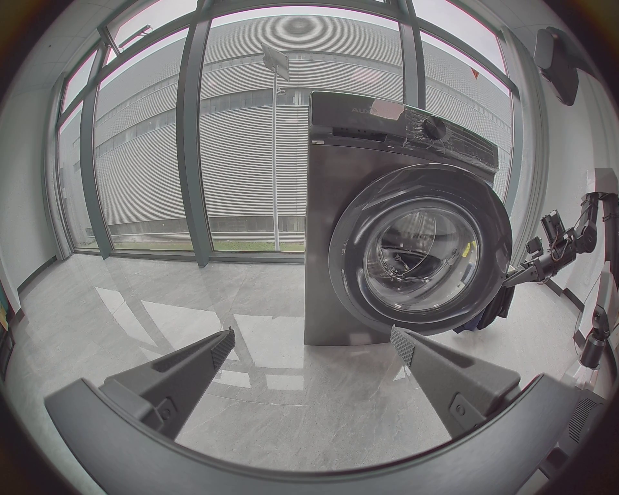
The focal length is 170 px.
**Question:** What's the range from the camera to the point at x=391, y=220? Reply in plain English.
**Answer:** The estimated depth of the point at x=391, y=220 from the camera is 39.2cm.

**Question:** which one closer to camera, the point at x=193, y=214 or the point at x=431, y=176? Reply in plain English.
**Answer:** Depth-wise, of the point at x=193, y=214 and the point at x=431, y=176, the nearer is the point at x=431, y=176.

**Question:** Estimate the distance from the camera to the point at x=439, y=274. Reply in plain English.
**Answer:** As far as I can tell, the point at x=439, y=274 is 46.2cm from the camera.

